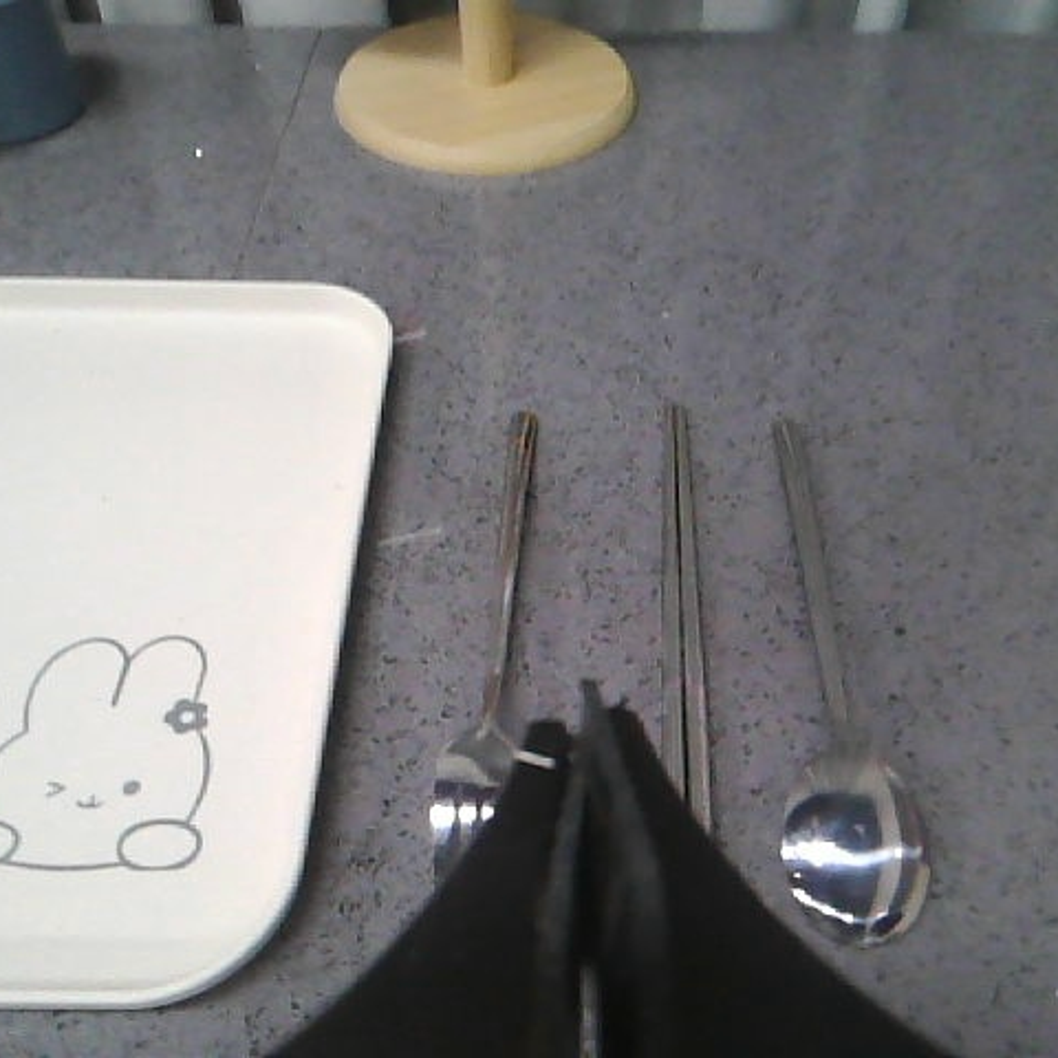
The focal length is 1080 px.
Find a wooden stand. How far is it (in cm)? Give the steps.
Position in the image: (492, 89)
Edge pixels: (338, 87), (631, 87)
Size in the image = 631 − 338 = 293 px
Real size ≈ 14.6 cm
Distance = focal length × real size / size in the image = 1080 × 14.6 / 293 = 53.8 cm
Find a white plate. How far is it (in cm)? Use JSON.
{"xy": [120, 468], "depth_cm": 37.0}
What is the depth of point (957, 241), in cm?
47.2
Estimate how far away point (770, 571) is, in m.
0.34
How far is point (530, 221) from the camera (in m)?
0.48
